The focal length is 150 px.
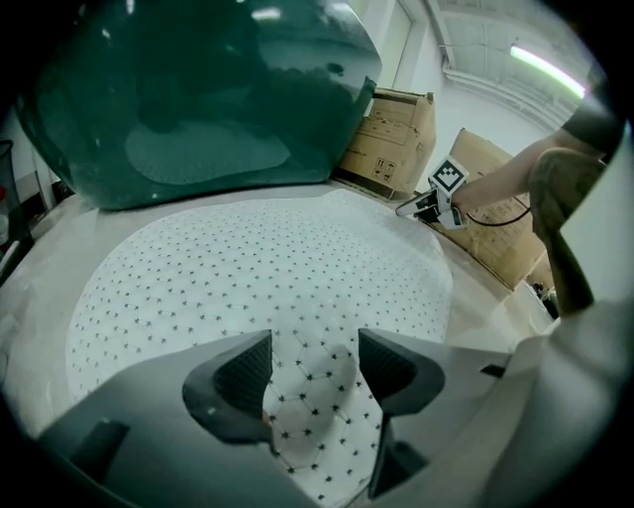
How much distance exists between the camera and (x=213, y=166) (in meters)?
0.23

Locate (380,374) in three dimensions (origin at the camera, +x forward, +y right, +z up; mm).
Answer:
(77, 42, -77)

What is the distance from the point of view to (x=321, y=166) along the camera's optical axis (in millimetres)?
483

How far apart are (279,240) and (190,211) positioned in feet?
0.56

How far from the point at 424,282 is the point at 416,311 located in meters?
0.08

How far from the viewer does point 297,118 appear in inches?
11.00

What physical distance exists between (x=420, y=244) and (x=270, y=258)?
0.37 meters

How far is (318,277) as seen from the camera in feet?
0.54

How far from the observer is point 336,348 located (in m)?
0.11

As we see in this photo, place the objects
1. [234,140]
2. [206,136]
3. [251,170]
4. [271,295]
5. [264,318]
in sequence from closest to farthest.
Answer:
1. [264,318]
2. [271,295]
3. [206,136]
4. [234,140]
5. [251,170]

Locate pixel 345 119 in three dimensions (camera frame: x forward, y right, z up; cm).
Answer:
(38.3, 9.5, 44.4)

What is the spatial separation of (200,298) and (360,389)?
14.7 cm

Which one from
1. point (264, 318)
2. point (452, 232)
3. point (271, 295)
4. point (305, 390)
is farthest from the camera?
point (452, 232)

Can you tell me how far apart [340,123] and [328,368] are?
58.7 cm

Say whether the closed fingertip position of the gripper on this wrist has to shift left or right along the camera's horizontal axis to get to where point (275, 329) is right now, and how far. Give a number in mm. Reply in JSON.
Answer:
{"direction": "left", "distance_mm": 40}

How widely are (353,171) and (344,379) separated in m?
0.85

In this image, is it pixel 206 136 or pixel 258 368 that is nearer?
pixel 258 368

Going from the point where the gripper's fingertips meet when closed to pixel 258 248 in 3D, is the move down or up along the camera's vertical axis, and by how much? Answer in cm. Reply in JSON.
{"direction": "up", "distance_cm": 6.2}

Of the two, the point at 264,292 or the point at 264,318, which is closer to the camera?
the point at 264,318

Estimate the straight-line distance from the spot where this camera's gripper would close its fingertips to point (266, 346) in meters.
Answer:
0.05

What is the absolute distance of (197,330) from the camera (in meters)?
0.09

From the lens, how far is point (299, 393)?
0.08 metres

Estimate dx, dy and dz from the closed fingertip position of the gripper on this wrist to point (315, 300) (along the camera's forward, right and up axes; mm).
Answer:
(30, -9, 10)

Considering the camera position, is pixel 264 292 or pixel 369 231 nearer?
pixel 264 292

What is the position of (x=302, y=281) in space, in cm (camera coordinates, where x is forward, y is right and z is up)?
(15.5, -1.4, -2.7)

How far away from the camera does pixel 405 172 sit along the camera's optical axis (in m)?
0.62

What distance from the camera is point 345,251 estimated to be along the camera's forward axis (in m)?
0.22
